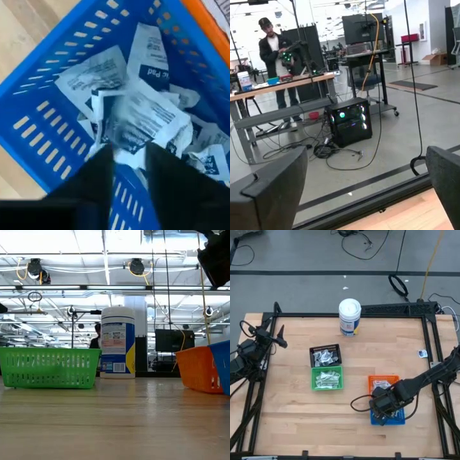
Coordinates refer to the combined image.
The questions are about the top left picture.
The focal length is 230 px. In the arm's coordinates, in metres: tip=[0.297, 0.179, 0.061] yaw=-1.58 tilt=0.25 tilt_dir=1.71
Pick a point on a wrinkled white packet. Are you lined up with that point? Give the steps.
Wrinkled white packet: pixel (144, 118)
Going straight down, the gripper lands at: (135, 128)
Error right in the image ≈ 0.004 m
Error up in the image ≈ 0.005 m
Image right, in the arm's axes = (cos(yaw), sin(yaw)) = (cos(-1.58), sin(-1.58)) = (-0.009, -1.000)
Image up, in the arm's axes = (-sin(yaw), cos(yaw)) = (1.000, -0.009)
Move = error right * image right + error up * image up = 0.004 * (-0.009, -1.000) + 0.005 * (1.000, -0.009) = (0.005, -0.004) m
Goal = tip + move = (0.297, 0.179) + (0.005, -0.004) = (0.302, 0.175) m
Distance to move = sqrt(0.005^2 + (-0.004)^2) = 0.006 m
Lined up (within 0.02 m)? 0.006 < 0.02, so yes
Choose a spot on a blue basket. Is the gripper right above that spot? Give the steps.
Blue basket: pixel (47, 110)
Going straight down, the gripper lands at: (135, 128)
Error right in the image ≈ -0.064 m
Error up in the image ≈ -0.004 m
Image right, in the arm's axes = (cos(yaw), sin(yaw)) = (cos(-1.58), sin(-1.58)) = (-0.009, -1.000)
Image up, in the arm's axes = (-sin(yaw), cos(yaw)) = (1.000, -0.009)
Move = error right * image right + error up * image up = -0.064 * (-0.009, -1.000) + (-0.004) * (1.000, -0.009) = (-0.003, 0.064) m
Goal = tip + move = (0.297, 0.179) + (-0.003, 0.064) = (0.294, 0.243) m
Distance to move = sqrt((-0.003)^2 + 0.064^2) = 0.064 m
Lined up (within 0.02 m)? 0.064 >= 0.02, so no
